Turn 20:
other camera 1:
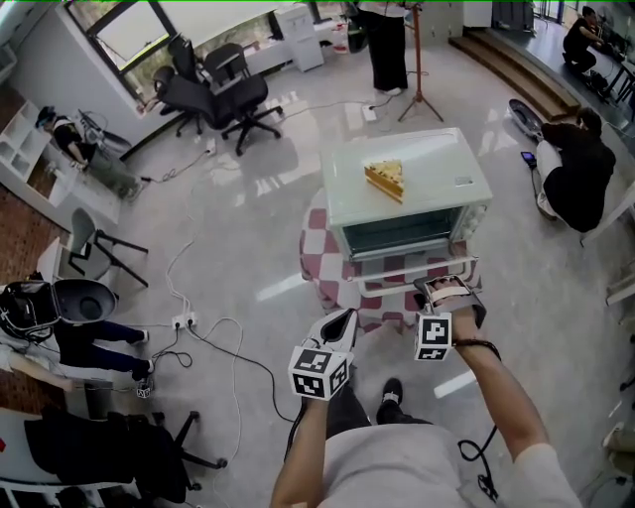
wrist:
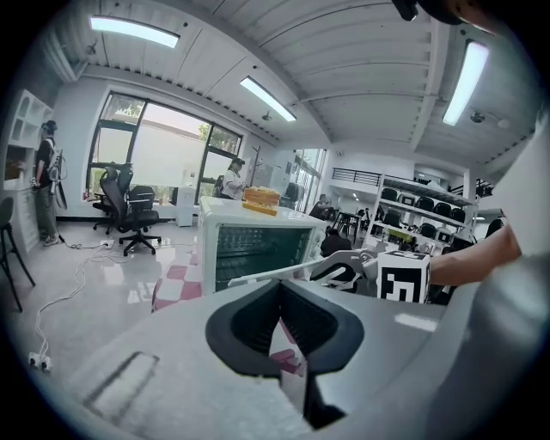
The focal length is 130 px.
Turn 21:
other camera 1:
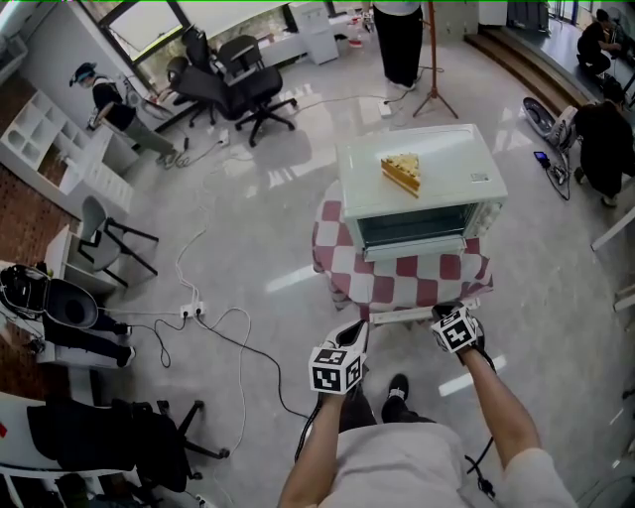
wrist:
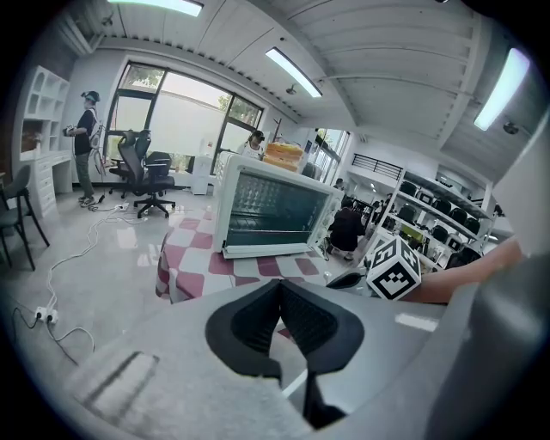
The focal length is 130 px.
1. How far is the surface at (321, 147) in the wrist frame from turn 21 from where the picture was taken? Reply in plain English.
The scene depth at the surface at (321, 147) in the wrist frame from turn 21 is 4.24m.
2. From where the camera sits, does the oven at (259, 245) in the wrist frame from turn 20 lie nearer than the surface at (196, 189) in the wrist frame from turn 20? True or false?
true
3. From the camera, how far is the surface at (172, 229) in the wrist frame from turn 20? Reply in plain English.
The camera is separated from the surface at (172, 229) in the wrist frame from turn 20 by 2.13m.
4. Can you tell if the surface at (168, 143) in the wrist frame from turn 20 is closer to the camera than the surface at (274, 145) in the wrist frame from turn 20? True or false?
true
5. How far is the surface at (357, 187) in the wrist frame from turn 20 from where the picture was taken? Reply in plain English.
The camera is separated from the surface at (357, 187) in the wrist frame from turn 20 by 4.71m.
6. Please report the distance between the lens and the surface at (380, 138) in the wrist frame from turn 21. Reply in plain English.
Relative to the camera, the surface at (380, 138) in the wrist frame from turn 21 sits at a depth of 2.18m.
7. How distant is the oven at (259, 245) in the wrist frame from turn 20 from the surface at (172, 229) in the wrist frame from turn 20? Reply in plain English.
The distance separating the surface at (172, 229) in the wrist frame from turn 20 and the oven at (259, 245) in the wrist frame from turn 20 is roughly 2.47m.
